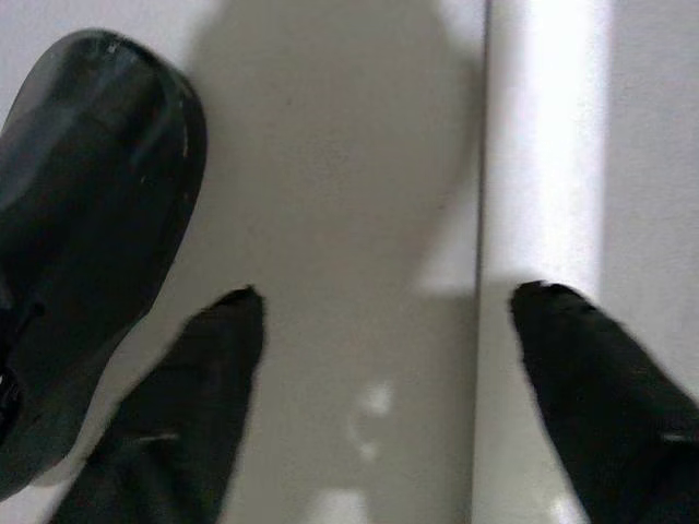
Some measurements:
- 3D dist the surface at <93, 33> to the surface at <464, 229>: 5 in.
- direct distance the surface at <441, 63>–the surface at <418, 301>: 3 in.
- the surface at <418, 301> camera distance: 5 in.
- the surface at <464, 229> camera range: 5 in.
